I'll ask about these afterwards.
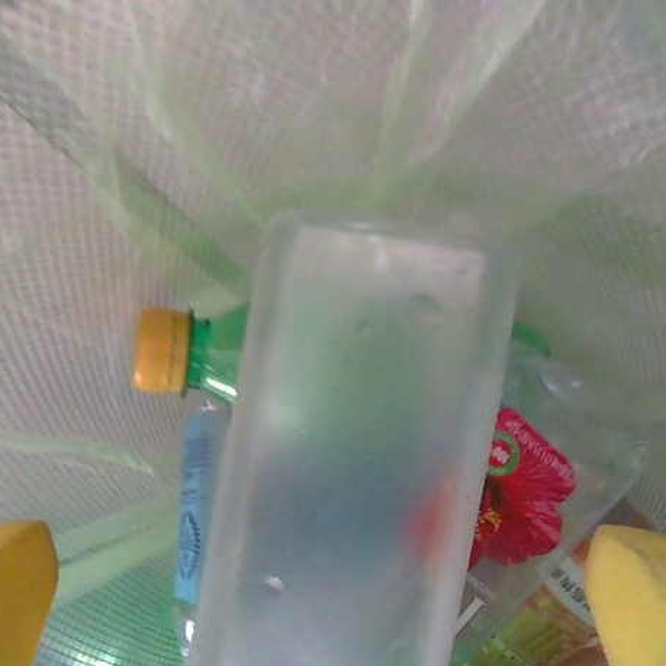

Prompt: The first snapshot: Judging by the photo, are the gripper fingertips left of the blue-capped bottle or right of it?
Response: right

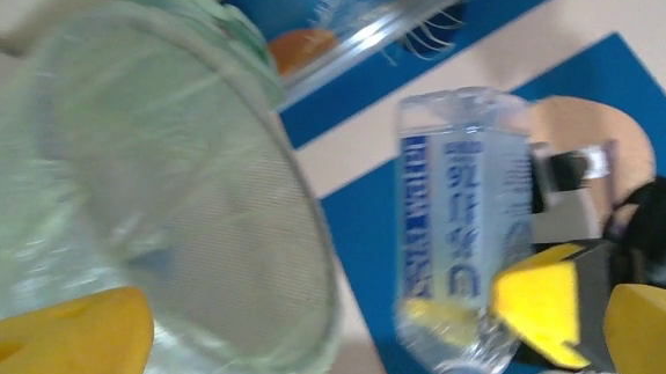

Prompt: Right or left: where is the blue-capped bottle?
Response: right

